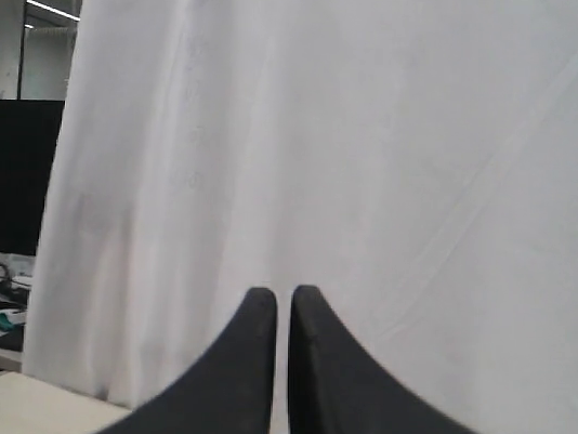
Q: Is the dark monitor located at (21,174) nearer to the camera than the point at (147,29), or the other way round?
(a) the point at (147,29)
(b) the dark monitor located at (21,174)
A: (a) the point at (147,29)
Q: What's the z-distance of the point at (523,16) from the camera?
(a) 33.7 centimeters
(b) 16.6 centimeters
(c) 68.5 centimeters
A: (c) 68.5 centimeters
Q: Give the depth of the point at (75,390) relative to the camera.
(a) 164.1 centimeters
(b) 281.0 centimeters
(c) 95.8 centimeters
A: (c) 95.8 centimeters
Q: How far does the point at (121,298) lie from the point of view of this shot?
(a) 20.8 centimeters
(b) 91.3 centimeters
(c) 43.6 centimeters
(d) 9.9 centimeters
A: (b) 91.3 centimeters
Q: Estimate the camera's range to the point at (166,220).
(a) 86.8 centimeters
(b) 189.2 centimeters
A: (a) 86.8 centimeters
